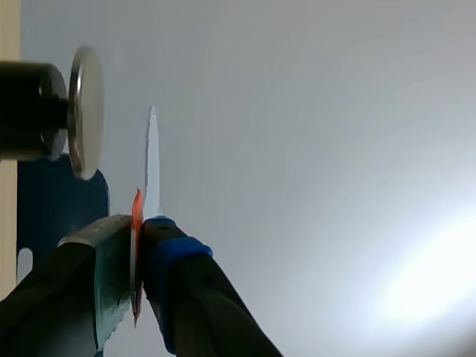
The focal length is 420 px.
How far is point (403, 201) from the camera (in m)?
1.360
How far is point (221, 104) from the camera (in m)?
1.115
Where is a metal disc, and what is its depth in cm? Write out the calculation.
Position in the image: (84, 94)
Opposite edges: (85, 47), (85, 179)
Apparent span = 179 - 47 = 132 px
Physical span: about 4.5 cm
Depth = focal length * physical span / apparent span = 420 * 4.5 / 132 = 14.3 cm
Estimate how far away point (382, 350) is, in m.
1.922
